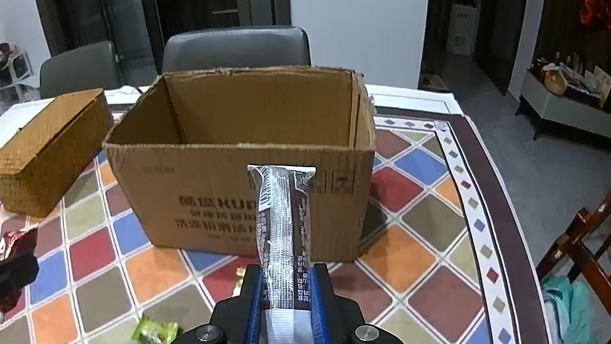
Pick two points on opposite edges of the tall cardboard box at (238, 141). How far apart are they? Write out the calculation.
Real size ≈ 20.2 cm
Edge pixels: (231, 253), (244, 69)
Size in the image = √((244 - 231)² + (253 - 69)²) = 184 px
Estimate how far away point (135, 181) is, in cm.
26.5
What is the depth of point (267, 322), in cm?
9.6
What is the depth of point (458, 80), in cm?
235.1
